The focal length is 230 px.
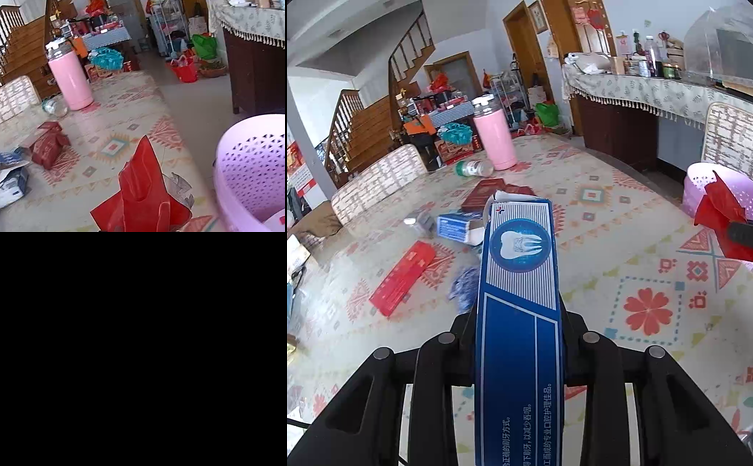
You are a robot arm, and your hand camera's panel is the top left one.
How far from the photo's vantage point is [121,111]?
46.2 cm

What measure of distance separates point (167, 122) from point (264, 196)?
20.4cm

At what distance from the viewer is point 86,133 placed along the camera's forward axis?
1.387ft

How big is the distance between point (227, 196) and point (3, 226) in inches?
11.75

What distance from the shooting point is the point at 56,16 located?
2.812 metres

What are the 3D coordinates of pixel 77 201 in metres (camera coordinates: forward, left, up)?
(0.259, 0.082, -0.104)

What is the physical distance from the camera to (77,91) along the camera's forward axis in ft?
1.751

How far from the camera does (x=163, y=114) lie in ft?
1.312

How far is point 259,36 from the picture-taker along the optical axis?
108.1 cm

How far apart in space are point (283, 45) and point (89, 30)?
2.812 meters

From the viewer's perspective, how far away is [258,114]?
144.5 cm

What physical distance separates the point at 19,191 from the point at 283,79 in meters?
1.598

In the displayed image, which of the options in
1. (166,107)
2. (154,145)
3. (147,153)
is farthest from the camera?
(166,107)

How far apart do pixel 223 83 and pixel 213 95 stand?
323mm

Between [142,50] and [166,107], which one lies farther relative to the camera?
[142,50]

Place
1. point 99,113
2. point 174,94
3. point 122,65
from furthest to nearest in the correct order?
point 122,65, point 174,94, point 99,113

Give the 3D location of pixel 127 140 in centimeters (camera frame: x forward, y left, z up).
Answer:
(35.5, 2.3, -3.8)

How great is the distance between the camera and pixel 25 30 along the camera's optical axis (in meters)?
4.169

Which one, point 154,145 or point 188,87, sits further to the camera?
point 188,87

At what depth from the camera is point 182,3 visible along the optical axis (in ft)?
11.751

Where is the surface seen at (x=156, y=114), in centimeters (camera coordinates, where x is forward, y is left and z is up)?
(40.9, -2.5, 0.3)

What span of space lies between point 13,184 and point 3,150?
0.274 meters

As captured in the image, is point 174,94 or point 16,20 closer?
point 174,94
